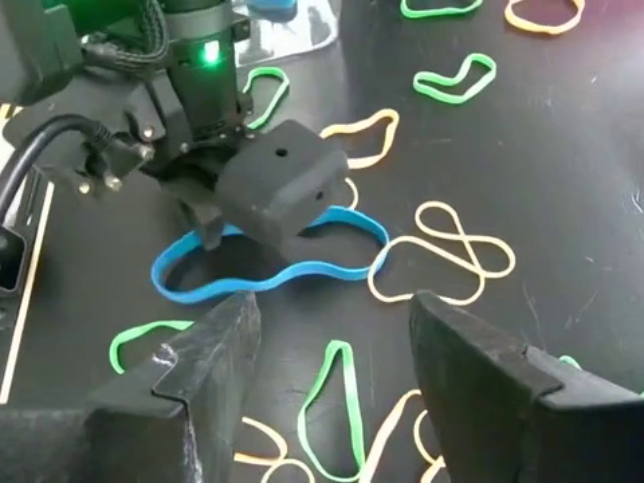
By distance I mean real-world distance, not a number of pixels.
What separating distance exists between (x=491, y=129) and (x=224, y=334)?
30.3 centimetres

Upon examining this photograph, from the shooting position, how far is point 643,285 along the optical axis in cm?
26.7

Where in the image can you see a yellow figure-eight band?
(448,255)

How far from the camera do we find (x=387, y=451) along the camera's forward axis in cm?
23.5

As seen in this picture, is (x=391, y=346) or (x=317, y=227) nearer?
(x=391, y=346)

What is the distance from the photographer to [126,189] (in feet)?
1.07

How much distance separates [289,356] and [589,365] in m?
0.17

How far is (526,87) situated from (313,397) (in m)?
0.28

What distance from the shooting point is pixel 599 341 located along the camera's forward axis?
254 mm

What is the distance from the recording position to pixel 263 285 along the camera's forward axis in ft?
0.91

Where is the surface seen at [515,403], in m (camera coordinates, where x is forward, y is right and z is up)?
(0.067, 0.029, -0.024)

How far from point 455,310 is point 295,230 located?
0.11m

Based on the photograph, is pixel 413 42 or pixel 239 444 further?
pixel 413 42

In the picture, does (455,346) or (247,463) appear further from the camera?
(247,463)

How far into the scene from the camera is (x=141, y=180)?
1.079 feet

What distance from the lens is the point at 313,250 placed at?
29.2 cm

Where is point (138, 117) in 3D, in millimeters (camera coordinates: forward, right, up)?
(180, -78, 53)

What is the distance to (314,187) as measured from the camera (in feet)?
0.65
